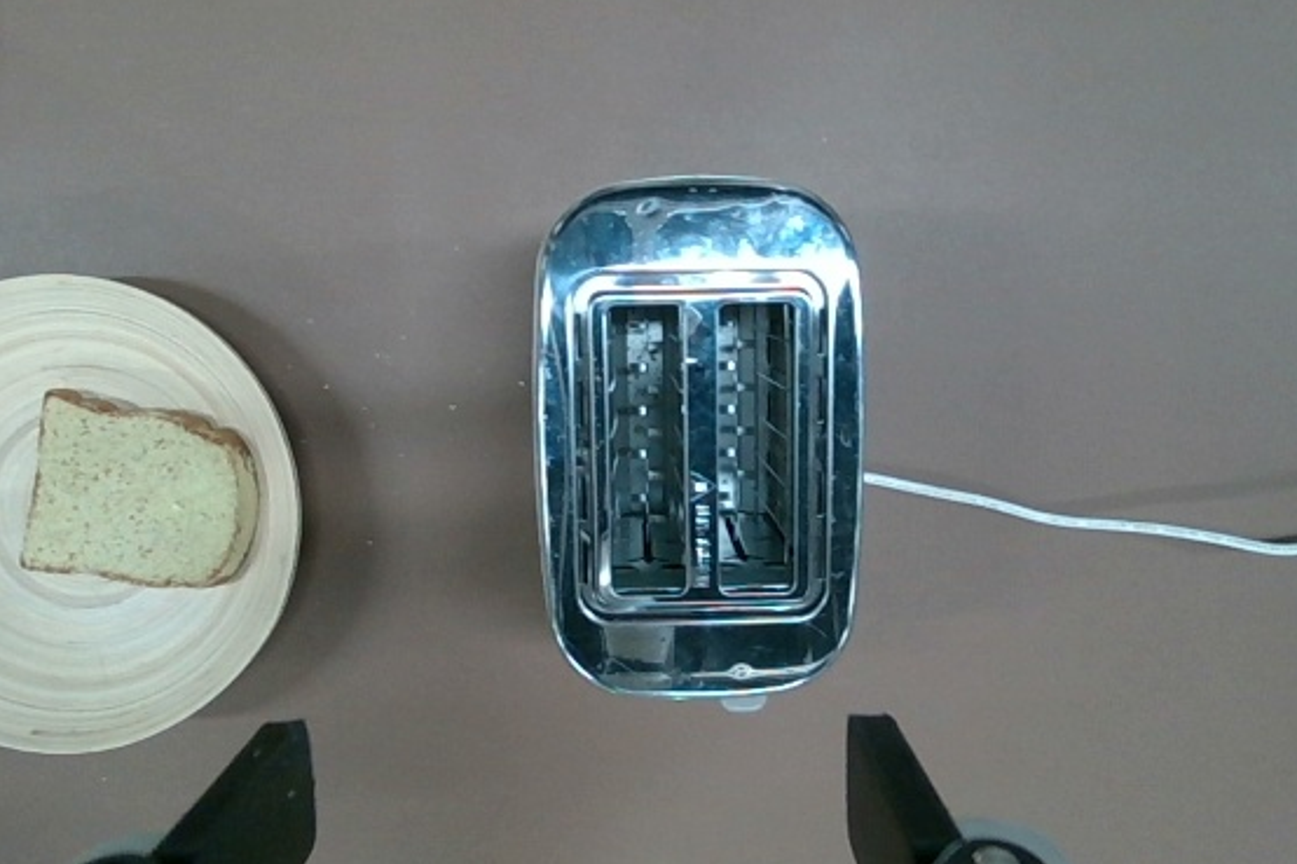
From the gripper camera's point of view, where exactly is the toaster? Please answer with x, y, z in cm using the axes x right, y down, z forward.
(2.7, 1.5, 42.8)
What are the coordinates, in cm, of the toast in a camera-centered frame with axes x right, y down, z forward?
(-32.7, 5.6, 58.1)
